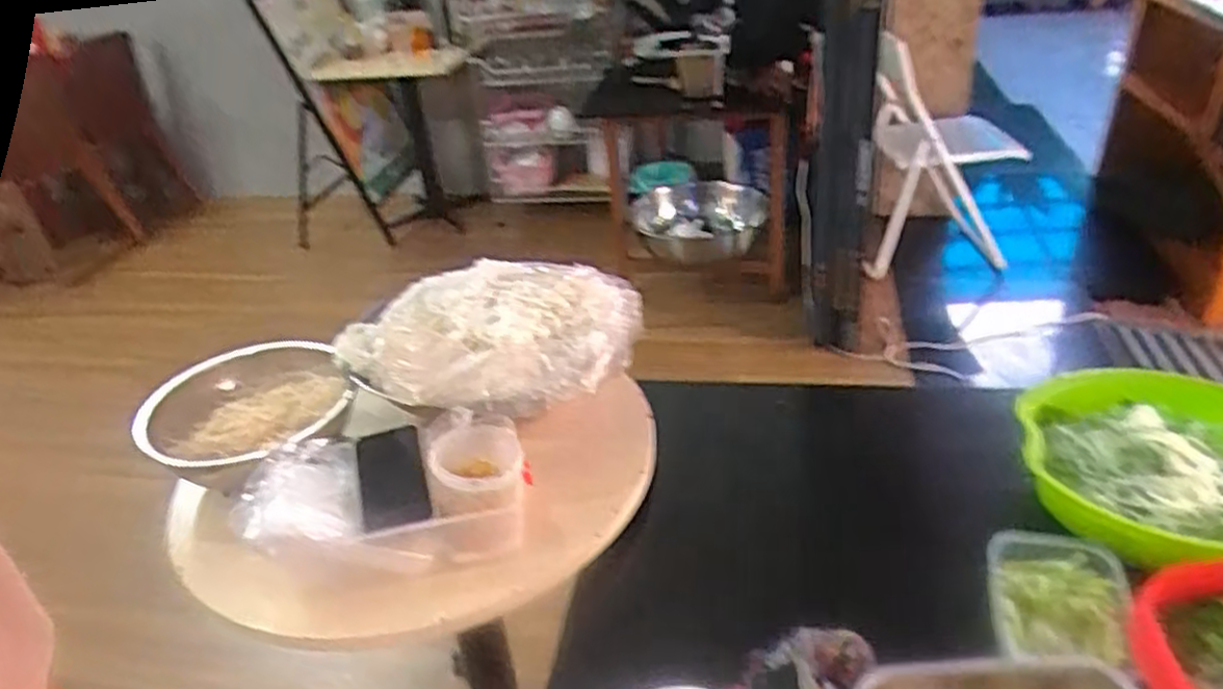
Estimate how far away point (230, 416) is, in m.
0.917
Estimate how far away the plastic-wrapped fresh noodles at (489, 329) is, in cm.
100.0
